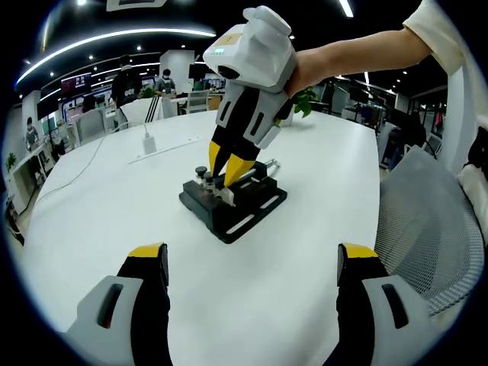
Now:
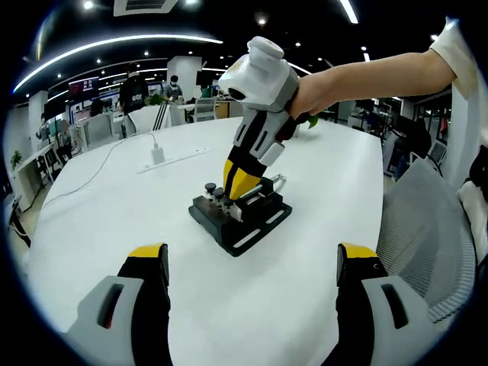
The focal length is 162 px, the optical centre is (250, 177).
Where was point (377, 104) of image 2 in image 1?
[371, 98]
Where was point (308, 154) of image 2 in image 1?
[302, 142]
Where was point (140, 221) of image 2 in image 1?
[130, 210]
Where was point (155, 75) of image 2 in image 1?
[147, 69]
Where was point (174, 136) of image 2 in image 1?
[166, 127]
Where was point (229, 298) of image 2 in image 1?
[222, 289]
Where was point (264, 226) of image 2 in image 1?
[258, 211]
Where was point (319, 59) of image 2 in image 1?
hidden
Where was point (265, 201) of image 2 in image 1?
[259, 186]
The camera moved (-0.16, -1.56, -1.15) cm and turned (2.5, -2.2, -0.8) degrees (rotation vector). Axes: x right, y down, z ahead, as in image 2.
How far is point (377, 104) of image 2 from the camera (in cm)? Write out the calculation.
Match in image 1: (371, 98)
Lens distortion: too large to triangulate
Depth by eye ≈ 369.9 cm
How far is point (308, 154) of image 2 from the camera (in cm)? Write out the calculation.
Match in image 1: (302, 142)
Lens distortion: small
Corrected for the turn = (302, 142) rotated by (-2.5, 2.2, 0.8) degrees = (309, 150)
Parallax in y = 150 - 154 = -4 px, too small to triangulate
Depth by eye ≈ 59.8 cm
